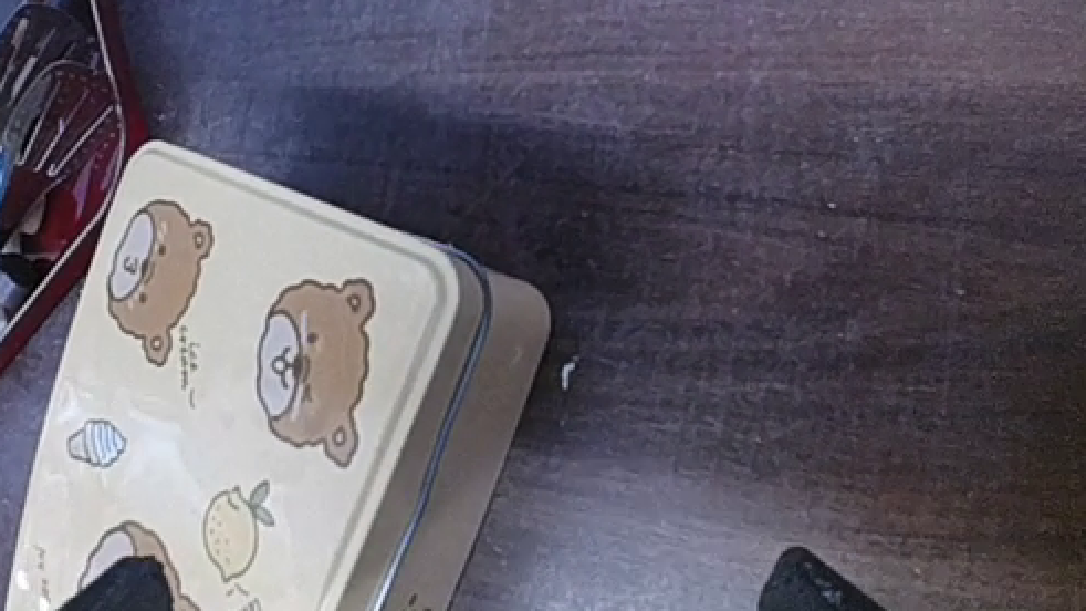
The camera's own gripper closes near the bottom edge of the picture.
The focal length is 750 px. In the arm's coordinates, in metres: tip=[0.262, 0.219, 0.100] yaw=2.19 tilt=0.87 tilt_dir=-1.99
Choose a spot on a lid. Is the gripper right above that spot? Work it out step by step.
Lid: at (266, 357)
Spot straight below the gripper: (652, 524)
Error right in the picture ≈ -0.069 m
Error up in the picture ≈ 0.042 m
Picture right, in the arm's axes = (cos(yaw), sin(yaw)) = (cos(2.19), sin(2.19)) = (-0.580, 0.814)
Picture up, in the arm's axes = (-sin(yaw), cos(yaw)) = (-0.814, -0.580)
Move = error right × picture right + error up × picture up = -0.069 × (-0.580, 0.814) + 0.042 × (-0.814, -0.580) = (0.006, -0.081) m
New position = tip + move = (0.262, 0.219) + (0.006, -0.081) = (0.268, 0.138) m
Distance to move = √(0.006² + (-0.081)²) = 0.081 m
Lined up (within 0.02 m)? 0.081 ≥ 0.02, so no
